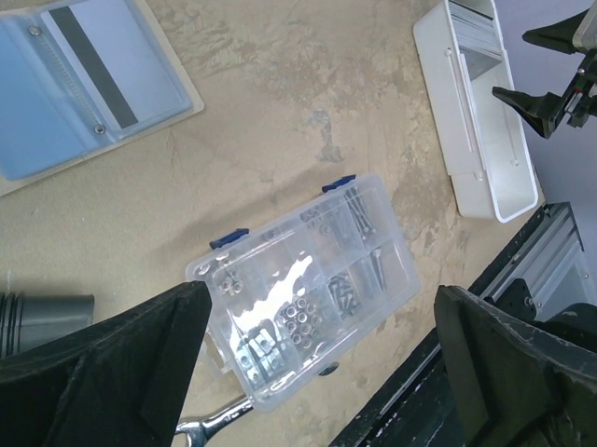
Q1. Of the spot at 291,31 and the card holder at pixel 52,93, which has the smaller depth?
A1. The card holder at pixel 52,93, it seems.

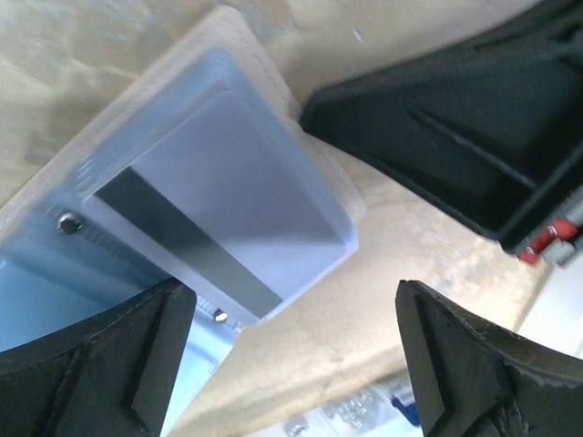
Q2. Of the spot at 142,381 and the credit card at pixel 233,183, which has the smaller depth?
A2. The spot at 142,381, it seems.

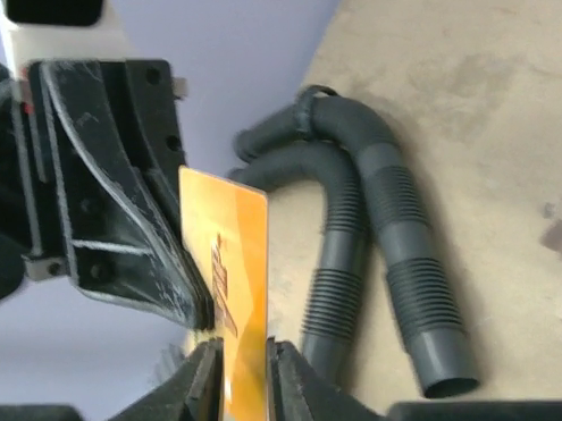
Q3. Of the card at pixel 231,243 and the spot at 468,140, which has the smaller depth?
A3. The card at pixel 231,243, it seems.

